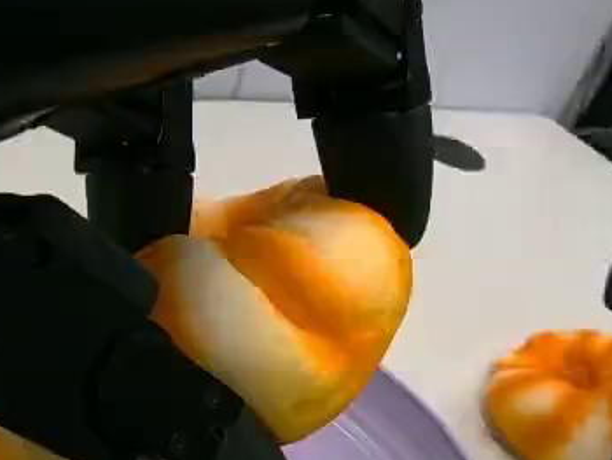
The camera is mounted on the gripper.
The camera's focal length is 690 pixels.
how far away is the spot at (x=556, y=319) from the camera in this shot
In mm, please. 412 millimetres
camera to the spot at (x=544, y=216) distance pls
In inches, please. 20 inches
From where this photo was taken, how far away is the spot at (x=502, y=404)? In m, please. 0.32 metres
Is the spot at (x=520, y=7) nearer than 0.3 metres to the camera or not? no
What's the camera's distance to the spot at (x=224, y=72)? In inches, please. 21 inches
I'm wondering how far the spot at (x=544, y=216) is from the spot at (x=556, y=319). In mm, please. 125 millimetres
